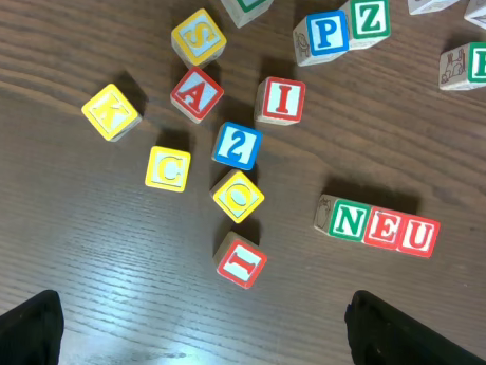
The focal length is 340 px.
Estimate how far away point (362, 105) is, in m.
0.29
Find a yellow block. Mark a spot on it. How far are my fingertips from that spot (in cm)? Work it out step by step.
Where the fingertips would meet: at (198, 311), depth ≈ 9.5 cm
Yellow block: at (170, 161), depth ≈ 25.2 cm
Ahead = object depth − fingertip depth = 25.2 − 9.5 = 15.7 cm
Right of the fingertips ≈ -2.2 cm
Down from the fingertips ≈ -5.4 cm
Straight-line distance = √(ahead² + right² + down²) = √(15.7² + (-2.2)² + (-5.4)²) = 16.7 cm
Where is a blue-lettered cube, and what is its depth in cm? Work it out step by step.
Location: (238, 141)
Opposite edges: (216, 139), (257, 152)
Apparent span = √((257 − 216)² + (152 − 139)²) = 43 px
Physical span ≈ 3.1 cm
Depth = focal length × physical span / apparent span = 340 × 3.1 / 43 = 24.5 cm
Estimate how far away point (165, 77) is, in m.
0.28
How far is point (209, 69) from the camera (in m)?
0.28
